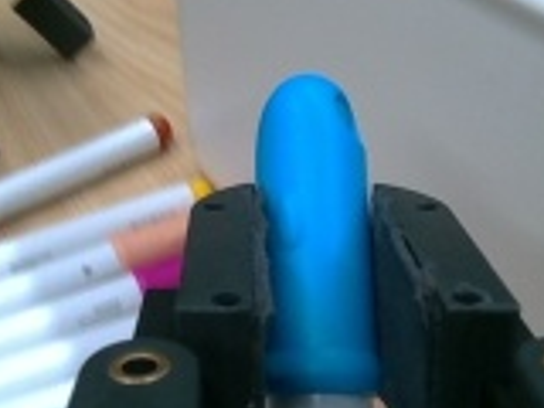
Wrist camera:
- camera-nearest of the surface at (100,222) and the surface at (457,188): the surface at (457,188)
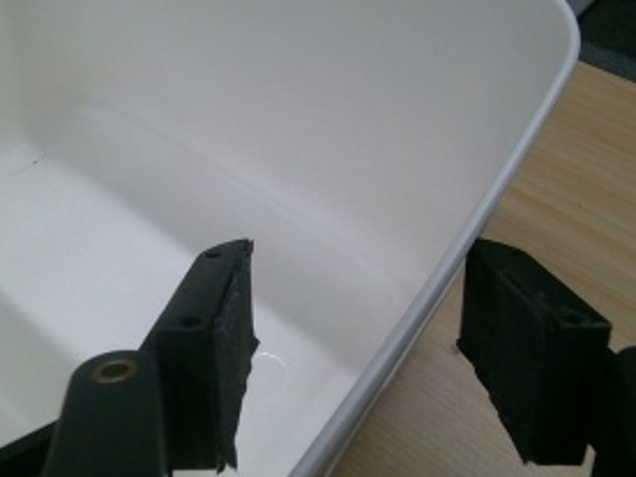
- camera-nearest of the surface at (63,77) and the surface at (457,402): the surface at (457,402)
